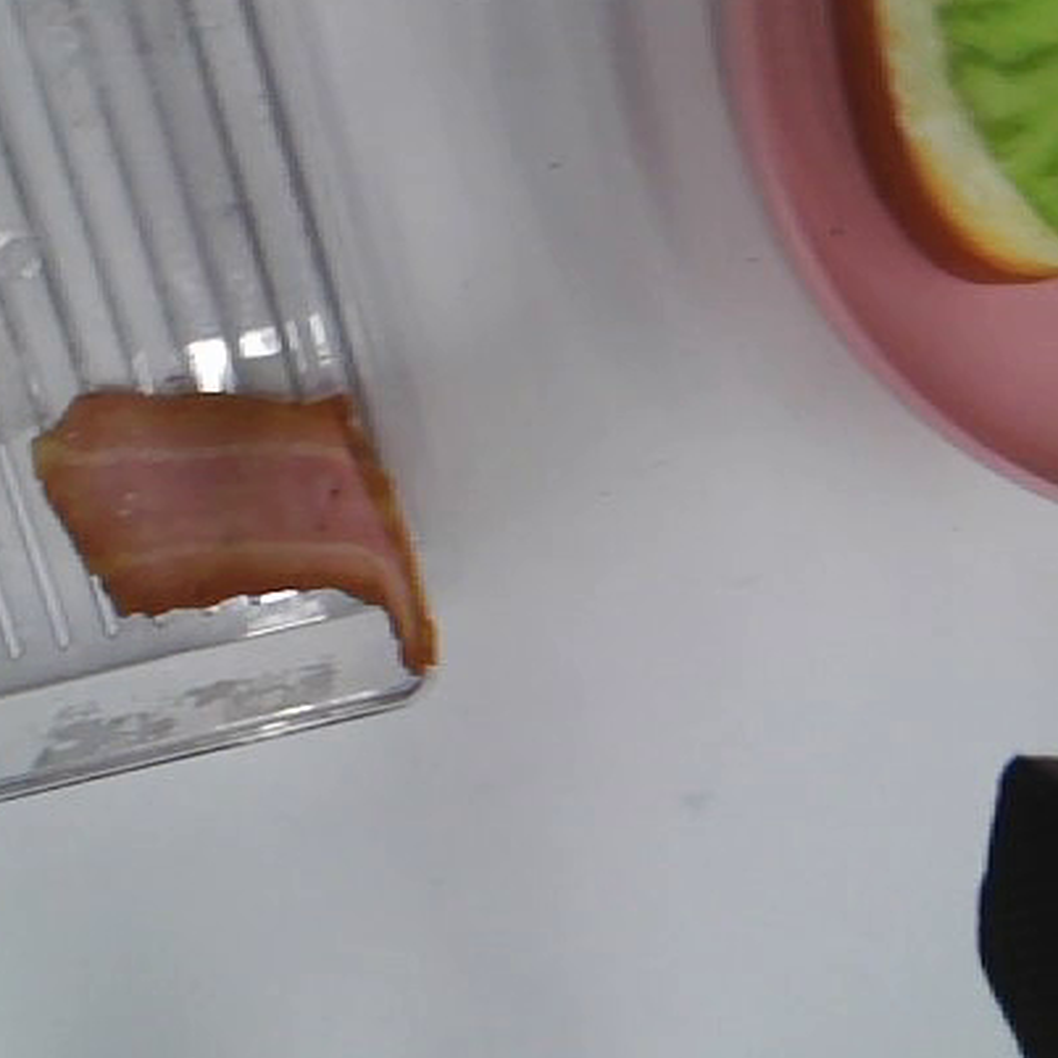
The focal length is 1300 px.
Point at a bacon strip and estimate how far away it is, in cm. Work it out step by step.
Position in the image: (196, 501)
Endpoints: (67, 527), (406, 536)
Size in the image = √((406 − 67)² + (536 − 527)²) = 339 px
Actual size ≈ 7.4 cm
Distance from the camera = focal length × actual size / size in the image = 1300 × 7.4 / 339 = 28.4 cm
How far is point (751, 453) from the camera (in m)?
0.293
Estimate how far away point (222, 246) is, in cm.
28.2
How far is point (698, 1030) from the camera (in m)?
0.314
